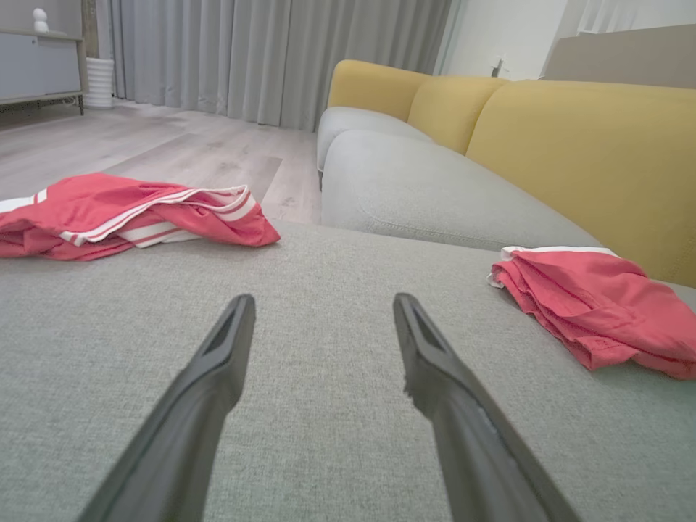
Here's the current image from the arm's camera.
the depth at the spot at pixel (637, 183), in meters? Around 0.782 m
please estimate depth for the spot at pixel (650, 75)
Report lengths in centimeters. Around 117.3 cm
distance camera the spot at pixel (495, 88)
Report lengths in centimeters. Around 159.5 cm
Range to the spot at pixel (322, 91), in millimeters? Around 3510 mm
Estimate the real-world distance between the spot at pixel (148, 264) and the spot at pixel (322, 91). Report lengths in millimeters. Around 3623 mm
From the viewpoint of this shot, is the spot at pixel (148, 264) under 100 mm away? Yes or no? No
